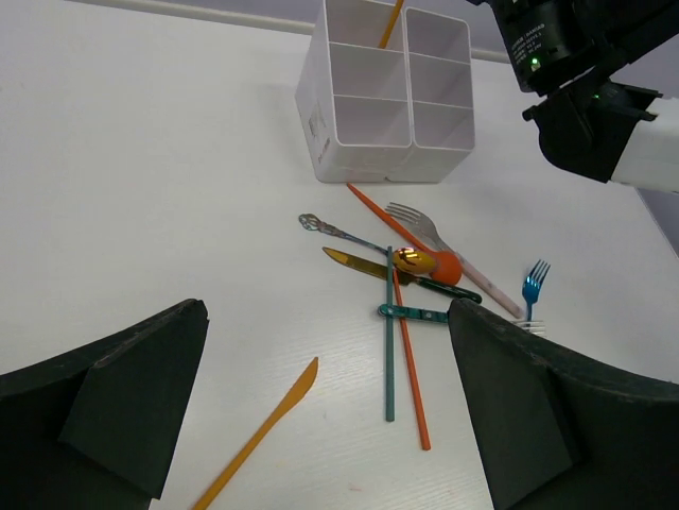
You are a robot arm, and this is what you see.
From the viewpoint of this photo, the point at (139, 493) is 10 cm away.
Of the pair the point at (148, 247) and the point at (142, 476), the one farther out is the point at (148, 247).
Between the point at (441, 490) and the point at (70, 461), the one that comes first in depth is the point at (70, 461).
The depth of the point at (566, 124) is 32 cm.
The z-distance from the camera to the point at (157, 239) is 38 cm.
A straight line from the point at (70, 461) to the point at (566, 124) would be 37 cm long.
